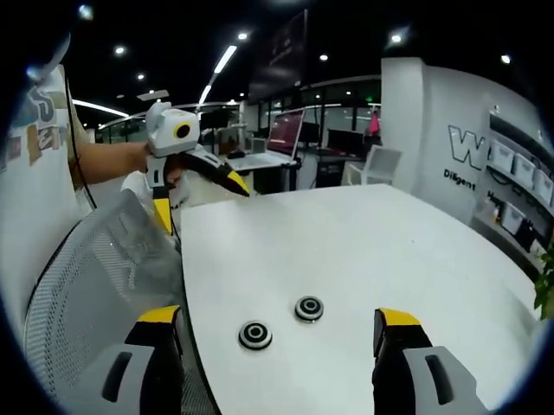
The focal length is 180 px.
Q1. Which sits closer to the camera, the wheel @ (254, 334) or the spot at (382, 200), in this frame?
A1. the wheel @ (254, 334)

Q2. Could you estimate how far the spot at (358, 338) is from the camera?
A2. approximately 20.8 cm

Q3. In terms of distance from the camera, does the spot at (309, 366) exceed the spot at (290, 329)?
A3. no

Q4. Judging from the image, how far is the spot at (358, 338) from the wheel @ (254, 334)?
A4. approximately 15.0 cm

